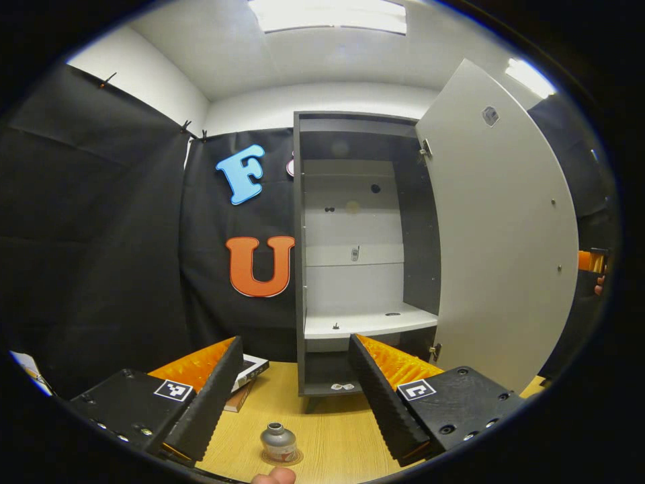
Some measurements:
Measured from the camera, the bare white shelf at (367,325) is 459 mm away.
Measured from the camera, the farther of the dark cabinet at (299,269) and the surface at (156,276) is the surface at (156,276).
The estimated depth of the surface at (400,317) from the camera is 496 mm.
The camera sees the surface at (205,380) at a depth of 75 mm.
